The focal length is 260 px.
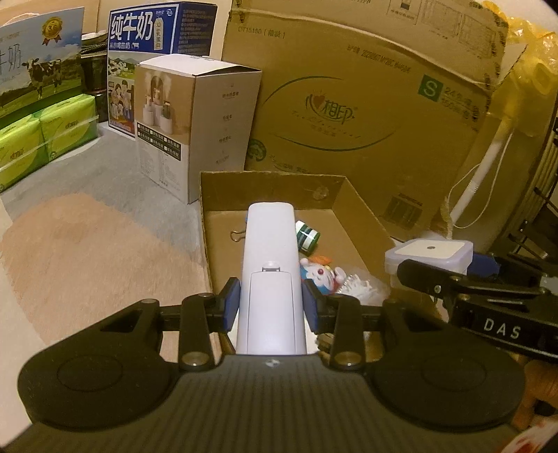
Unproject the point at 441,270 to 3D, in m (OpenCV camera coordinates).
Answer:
(0.107, 0.031, 0.137)

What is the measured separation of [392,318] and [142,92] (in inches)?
14.60

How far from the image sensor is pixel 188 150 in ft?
0.99

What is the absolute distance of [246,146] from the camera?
0.41 m

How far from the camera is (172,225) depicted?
31.9 cm

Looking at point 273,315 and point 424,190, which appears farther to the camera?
point 424,190

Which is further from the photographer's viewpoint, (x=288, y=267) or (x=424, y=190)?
(x=424, y=190)

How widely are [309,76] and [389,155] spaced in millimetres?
155

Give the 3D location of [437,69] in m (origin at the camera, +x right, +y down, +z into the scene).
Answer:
(0.205, -0.188, 0.233)

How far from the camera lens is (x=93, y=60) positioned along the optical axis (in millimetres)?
389

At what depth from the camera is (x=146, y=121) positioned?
0.32 metres

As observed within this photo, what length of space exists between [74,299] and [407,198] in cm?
44.8

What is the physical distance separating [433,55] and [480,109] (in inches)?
3.60

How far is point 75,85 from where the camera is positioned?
0.37 meters

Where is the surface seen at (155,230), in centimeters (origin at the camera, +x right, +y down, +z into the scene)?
(-14.7, 1.1, 30.8)

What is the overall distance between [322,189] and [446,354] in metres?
0.34

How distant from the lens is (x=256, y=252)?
0.557 ft

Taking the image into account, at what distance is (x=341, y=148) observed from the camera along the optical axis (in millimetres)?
355

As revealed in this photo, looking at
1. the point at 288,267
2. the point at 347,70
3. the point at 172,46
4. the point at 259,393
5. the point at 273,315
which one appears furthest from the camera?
the point at 172,46

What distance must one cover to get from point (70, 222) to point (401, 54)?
48.3cm

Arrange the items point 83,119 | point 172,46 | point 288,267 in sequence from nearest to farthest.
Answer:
point 288,267, point 172,46, point 83,119

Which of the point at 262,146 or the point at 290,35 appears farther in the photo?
the point at 262,146

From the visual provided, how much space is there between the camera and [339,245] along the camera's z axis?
35.3 centimetres
